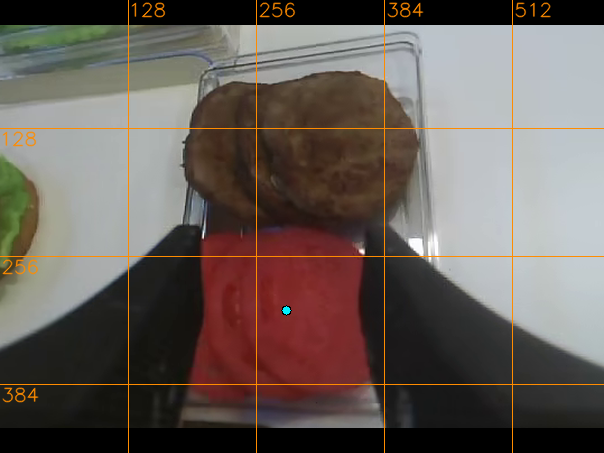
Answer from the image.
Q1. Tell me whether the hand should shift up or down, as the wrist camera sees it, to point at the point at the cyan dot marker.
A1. down

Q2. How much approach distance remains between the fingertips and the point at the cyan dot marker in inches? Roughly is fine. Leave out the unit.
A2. 5

